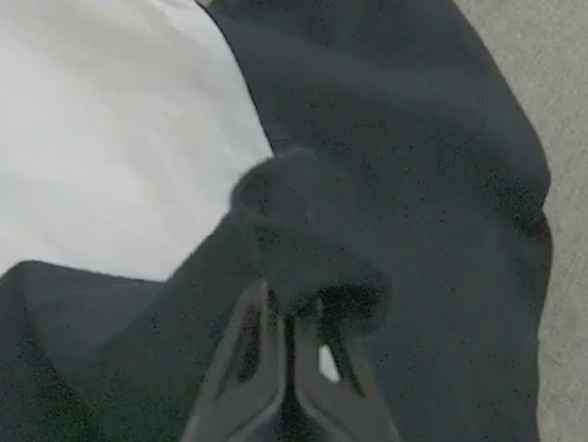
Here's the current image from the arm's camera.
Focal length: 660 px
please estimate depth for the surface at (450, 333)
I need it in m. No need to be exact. 0.19 meters
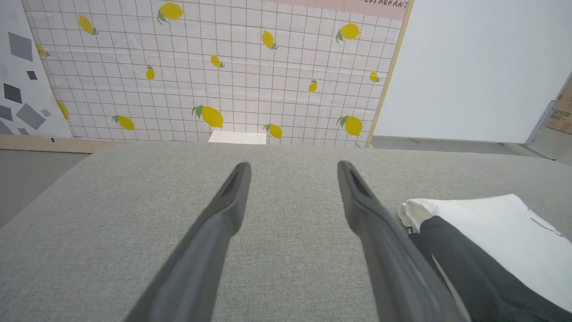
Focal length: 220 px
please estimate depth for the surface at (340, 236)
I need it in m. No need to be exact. 0.24 meters
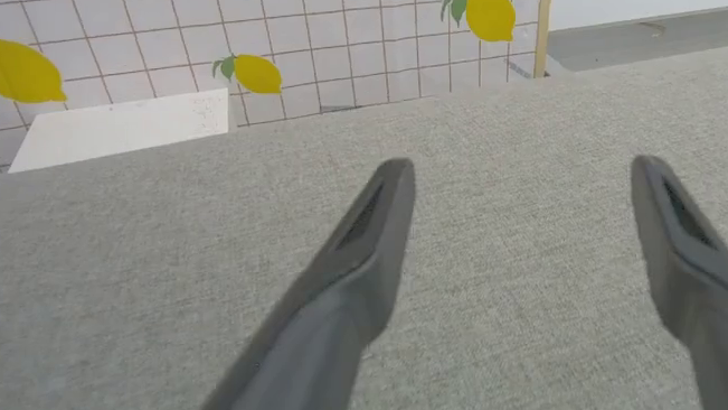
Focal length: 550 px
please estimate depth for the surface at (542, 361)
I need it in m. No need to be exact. 0.16 meters
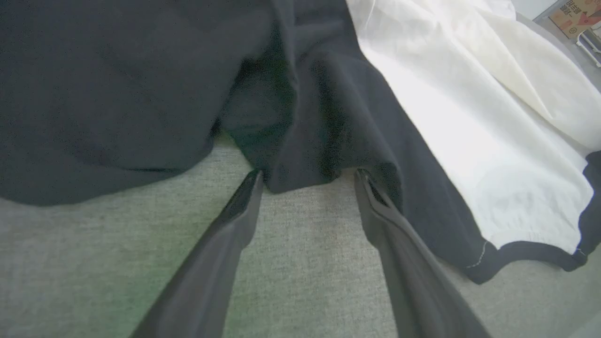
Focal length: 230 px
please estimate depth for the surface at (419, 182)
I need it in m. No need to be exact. 0.15 meters
